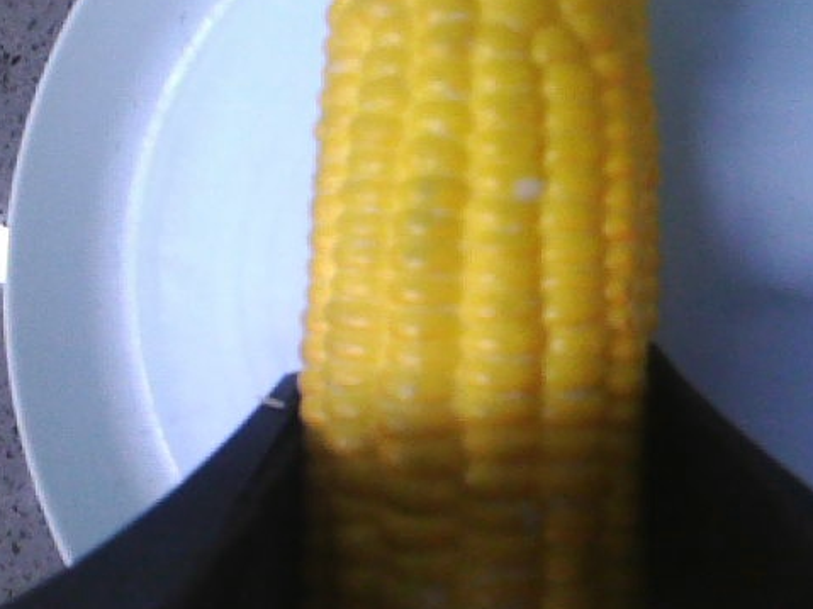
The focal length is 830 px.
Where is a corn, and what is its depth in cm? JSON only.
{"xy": [481, 314], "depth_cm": 8.9}
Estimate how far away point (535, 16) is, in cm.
9.8
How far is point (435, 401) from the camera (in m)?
0.088
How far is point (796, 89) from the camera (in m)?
0.132
